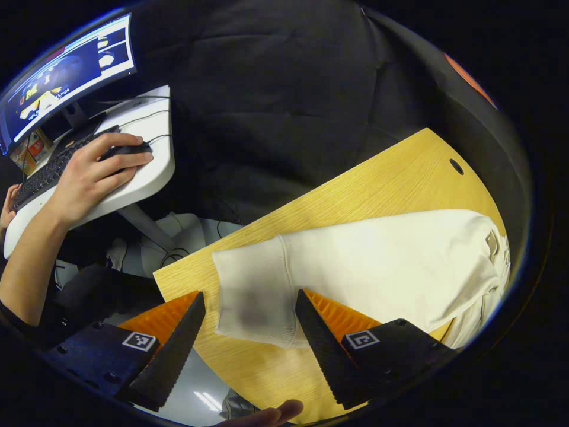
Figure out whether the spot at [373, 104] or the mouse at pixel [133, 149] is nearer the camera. The mouse at pixel [133, 149] is in front.
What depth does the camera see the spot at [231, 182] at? It's 85.3 cm away.
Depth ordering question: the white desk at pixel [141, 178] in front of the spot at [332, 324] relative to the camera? No
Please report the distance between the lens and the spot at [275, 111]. Roughly 53.4 cm from the viewpoint.
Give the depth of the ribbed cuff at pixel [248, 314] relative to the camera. Around 13.5 cm.
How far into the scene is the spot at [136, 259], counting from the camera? It's about 82.8 cm away.
